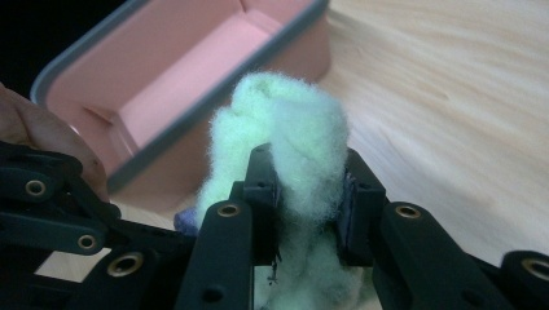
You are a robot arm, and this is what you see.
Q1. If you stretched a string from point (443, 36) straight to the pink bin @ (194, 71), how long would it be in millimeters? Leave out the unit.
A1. 275

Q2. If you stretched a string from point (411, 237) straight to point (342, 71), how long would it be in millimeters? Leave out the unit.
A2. 251

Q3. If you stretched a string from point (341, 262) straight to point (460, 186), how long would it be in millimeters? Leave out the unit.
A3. 170

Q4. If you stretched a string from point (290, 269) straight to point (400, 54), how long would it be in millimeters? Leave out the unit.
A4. 259

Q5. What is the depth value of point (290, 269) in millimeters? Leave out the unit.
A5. 89

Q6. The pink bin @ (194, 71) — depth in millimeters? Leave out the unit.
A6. 352

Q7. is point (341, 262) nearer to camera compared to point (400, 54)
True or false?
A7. true

